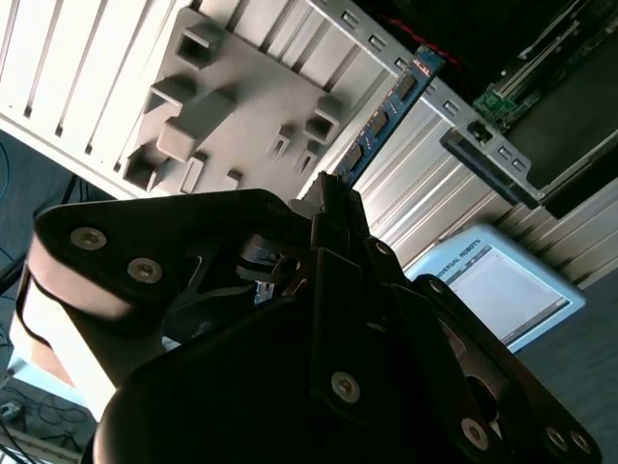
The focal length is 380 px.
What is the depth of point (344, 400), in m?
0.065
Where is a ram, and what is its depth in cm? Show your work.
Position in the image: (386, 110)
Endpoints: (344, 181), (434, 52)
Size in pixels = √((434 - 344)² + (181 - 52)²) = 157 px
Real size ≈ 6.0 cm
Depth = focal length · real size / size in pixels = 380 · 6.0 / 157 = 14.5 cm
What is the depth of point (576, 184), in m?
0.279
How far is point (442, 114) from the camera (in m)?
0.259
